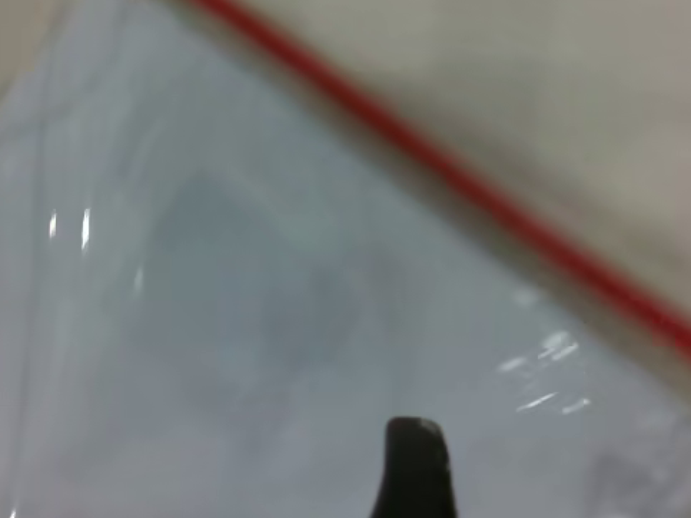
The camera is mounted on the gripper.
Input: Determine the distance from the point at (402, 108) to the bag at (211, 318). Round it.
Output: 10 centimetres.
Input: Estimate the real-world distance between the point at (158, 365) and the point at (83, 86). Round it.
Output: 13 centimetres.
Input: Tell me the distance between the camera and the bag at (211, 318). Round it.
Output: 32 centimetres.
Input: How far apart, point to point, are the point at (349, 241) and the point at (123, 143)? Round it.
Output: 11 centimetres.
